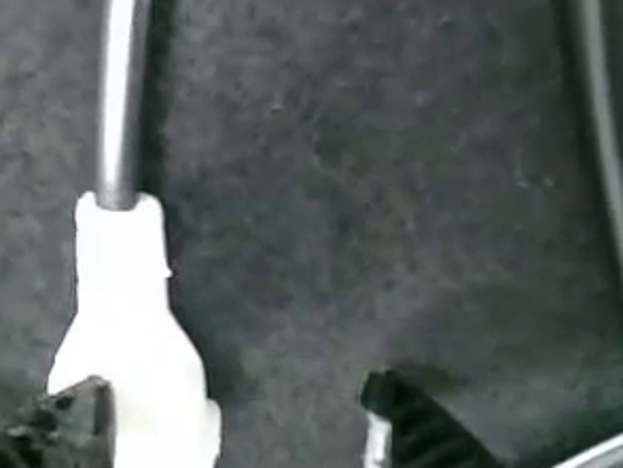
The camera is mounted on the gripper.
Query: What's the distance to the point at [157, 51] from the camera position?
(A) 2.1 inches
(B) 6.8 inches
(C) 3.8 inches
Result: (C) 3.8 inches
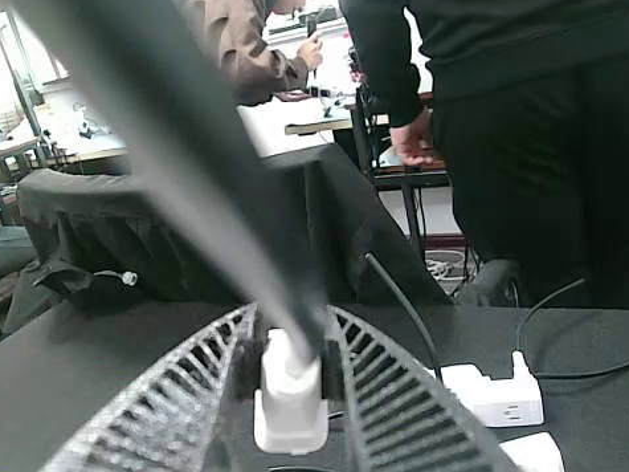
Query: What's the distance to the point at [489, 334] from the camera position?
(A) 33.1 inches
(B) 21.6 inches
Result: (B) 21.6 inches
